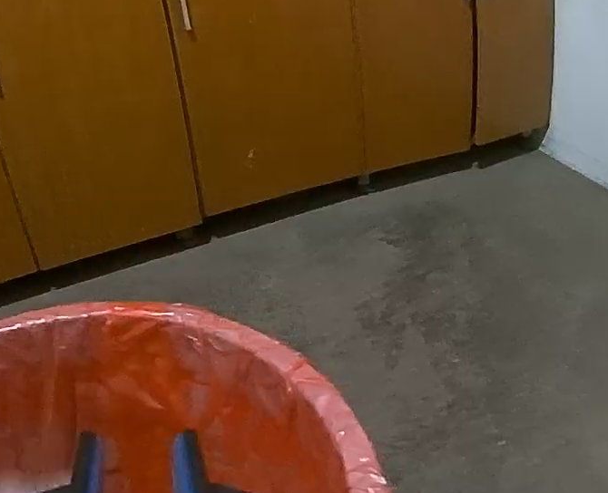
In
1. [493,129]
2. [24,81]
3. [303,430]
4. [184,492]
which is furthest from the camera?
[493,129]

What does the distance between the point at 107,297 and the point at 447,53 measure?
39.71 inches

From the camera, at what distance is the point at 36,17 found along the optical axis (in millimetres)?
865

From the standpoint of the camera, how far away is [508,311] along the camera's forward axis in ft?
3.448

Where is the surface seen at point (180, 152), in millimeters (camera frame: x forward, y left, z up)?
(1131, 251, 197)

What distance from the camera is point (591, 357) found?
0.935 metres

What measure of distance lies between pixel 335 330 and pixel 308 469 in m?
0.785

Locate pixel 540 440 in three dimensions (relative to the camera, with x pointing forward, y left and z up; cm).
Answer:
(79.1, -39.2, -28.2)

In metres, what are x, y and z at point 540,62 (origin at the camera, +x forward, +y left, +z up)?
(1.477, -0.723, 0.536)

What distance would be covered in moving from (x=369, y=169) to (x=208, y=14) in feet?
1.827

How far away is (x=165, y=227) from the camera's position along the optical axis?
1.199 metres

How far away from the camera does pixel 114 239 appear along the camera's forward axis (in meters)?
1.152

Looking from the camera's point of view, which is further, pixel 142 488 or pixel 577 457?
pixel 577 457

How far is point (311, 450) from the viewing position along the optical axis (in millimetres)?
232

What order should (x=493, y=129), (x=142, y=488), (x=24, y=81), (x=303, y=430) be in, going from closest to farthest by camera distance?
(x=303, y=430), (x=142, y=488), (x=24, y=81), (x=493, y=129)

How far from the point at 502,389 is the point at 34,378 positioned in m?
0.790

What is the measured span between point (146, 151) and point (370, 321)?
1.813 ft

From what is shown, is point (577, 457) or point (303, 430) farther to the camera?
point (577, 457)

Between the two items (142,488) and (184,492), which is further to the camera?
(142,488)

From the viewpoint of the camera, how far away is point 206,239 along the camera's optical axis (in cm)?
128.2

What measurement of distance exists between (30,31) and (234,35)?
39.8cm

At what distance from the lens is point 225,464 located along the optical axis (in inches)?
11.69

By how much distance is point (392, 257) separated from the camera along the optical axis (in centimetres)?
120.6
